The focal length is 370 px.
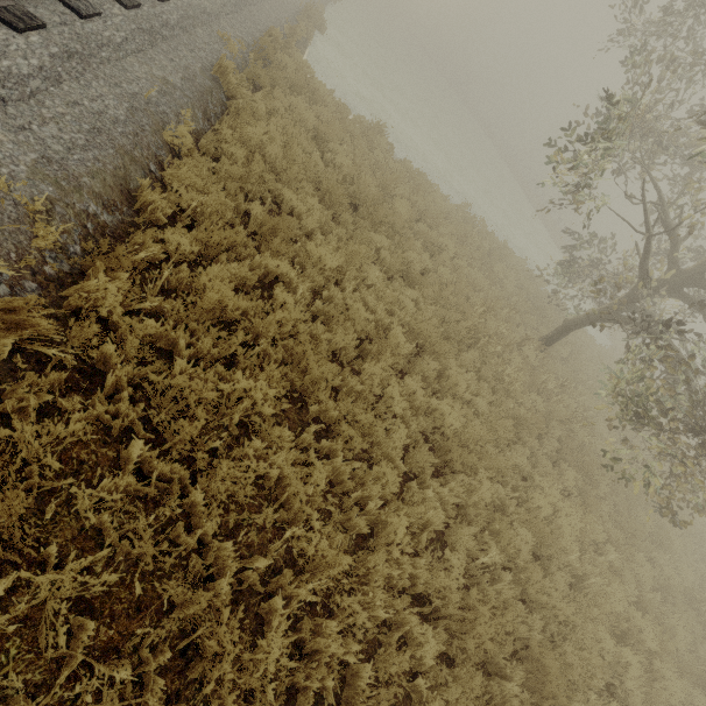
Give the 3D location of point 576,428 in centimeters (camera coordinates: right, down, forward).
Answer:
(586, 197, 978)

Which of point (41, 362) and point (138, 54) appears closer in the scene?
point (41, 362)

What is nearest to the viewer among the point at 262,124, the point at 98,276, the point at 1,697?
the point at 1,697

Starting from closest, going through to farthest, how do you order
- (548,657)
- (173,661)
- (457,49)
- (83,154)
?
(173,661), (83,154), (548,657), (457,49)

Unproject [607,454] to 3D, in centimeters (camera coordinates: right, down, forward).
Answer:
(544, 218, 795)

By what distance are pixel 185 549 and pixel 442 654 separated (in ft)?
10.8

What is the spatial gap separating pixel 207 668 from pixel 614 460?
8339 millimetres

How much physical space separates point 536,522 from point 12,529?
652cm

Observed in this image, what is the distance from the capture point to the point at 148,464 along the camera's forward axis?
132 inches

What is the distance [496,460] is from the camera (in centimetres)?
656

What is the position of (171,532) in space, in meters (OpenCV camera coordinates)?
(-1.58, 1.57, 3.24)

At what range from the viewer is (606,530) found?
7.46 metres

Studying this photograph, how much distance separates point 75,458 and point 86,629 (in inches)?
51.6

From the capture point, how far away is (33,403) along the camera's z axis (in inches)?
111

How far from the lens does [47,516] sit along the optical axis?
8.99 feet

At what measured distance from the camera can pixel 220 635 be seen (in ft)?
8.88

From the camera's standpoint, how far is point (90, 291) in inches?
146

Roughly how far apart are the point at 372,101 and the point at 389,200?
11.7m

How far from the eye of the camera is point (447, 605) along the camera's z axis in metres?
4.50

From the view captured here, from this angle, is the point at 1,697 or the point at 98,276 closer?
the point at 1,697

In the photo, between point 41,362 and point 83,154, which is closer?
point 41,362

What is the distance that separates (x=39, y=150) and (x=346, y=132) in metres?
9.83

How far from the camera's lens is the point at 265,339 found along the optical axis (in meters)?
4.83
